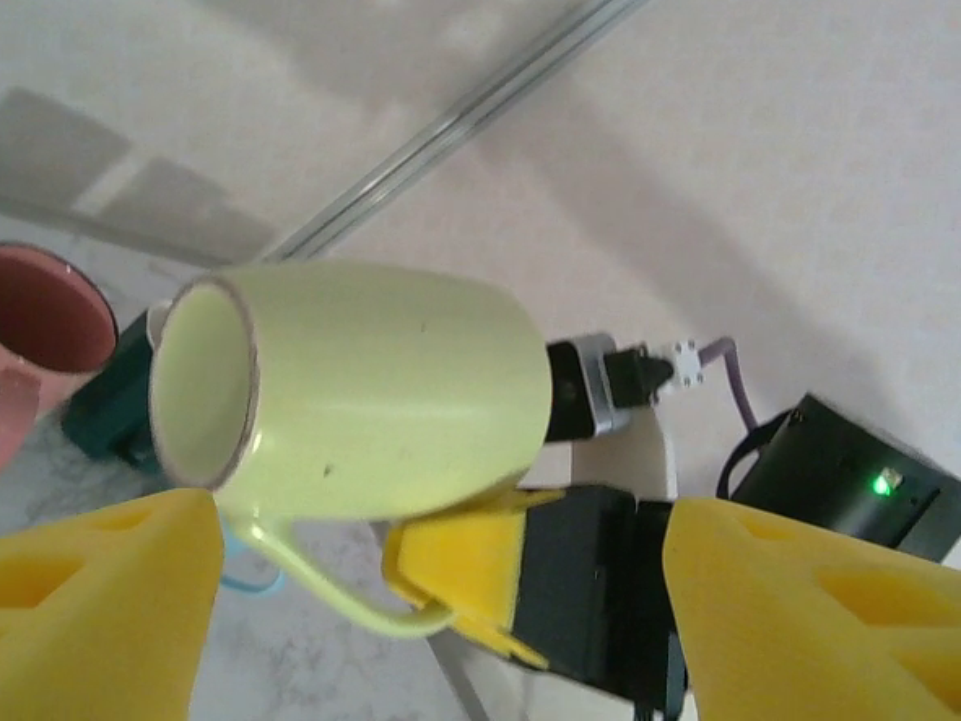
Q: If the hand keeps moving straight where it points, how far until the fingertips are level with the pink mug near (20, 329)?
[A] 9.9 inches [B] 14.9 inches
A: [A] 9.9 inches
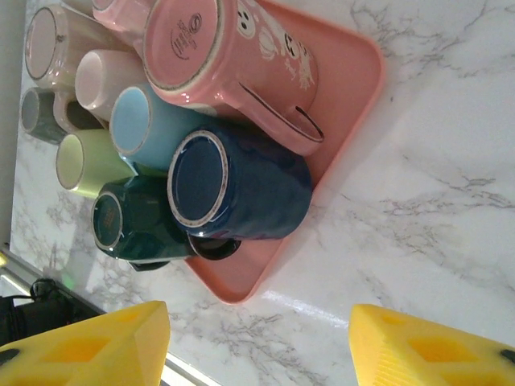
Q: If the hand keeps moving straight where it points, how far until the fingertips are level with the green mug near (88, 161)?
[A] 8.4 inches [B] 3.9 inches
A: [A] 8.4 inches
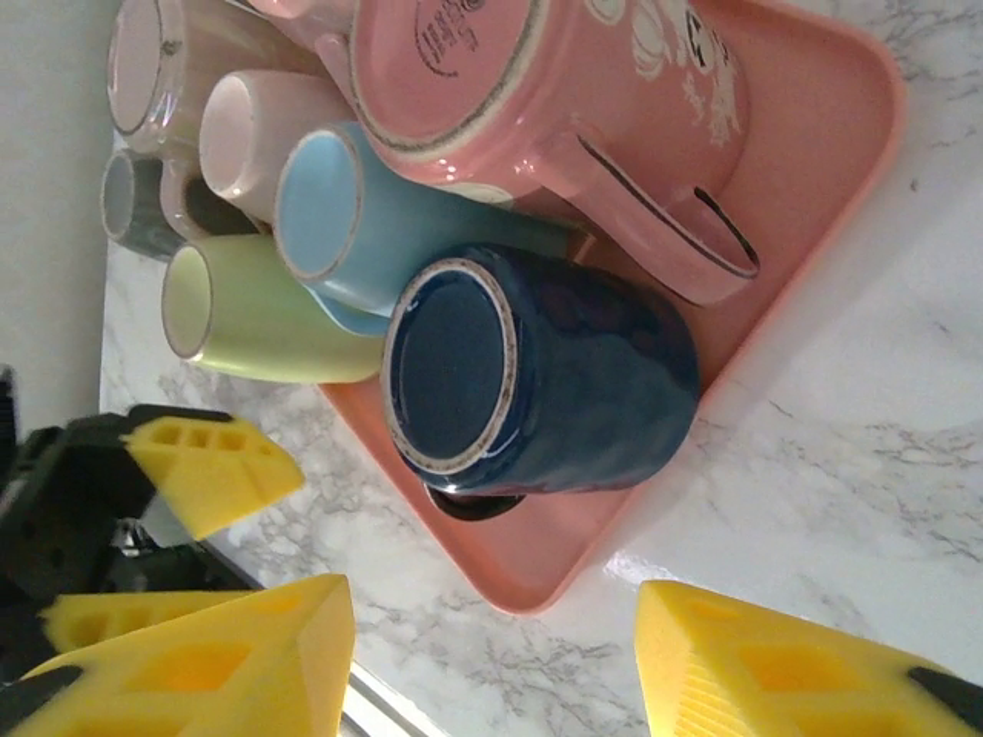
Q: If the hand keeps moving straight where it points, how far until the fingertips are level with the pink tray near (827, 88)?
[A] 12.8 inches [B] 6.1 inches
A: [B] 6.1 inches
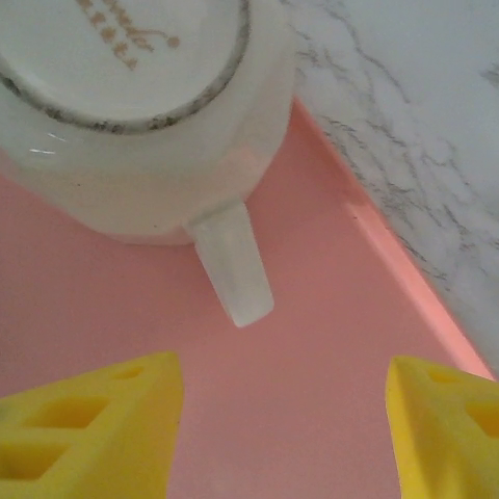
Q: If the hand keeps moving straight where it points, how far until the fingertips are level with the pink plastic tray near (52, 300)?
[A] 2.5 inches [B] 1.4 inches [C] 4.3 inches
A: [A] 2.5 inches
